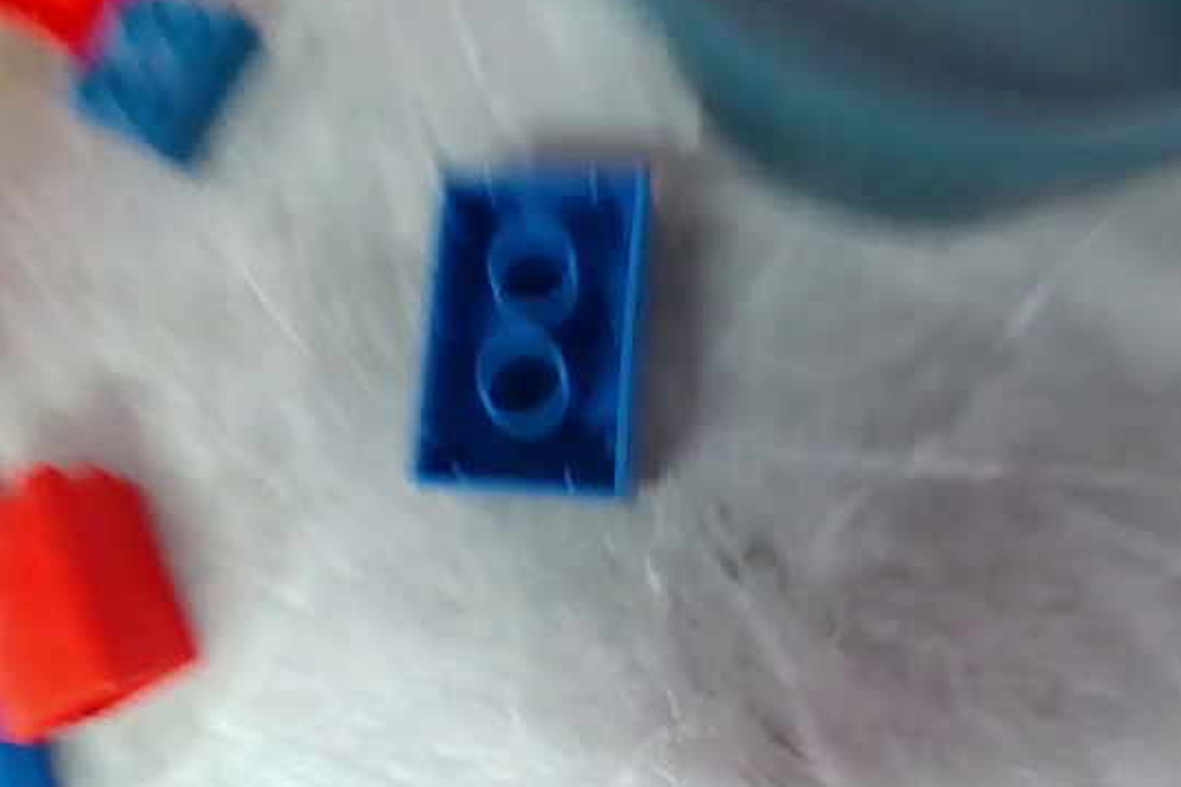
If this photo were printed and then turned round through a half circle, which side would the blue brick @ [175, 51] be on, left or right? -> right
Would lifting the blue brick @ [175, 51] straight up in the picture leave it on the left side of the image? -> yes
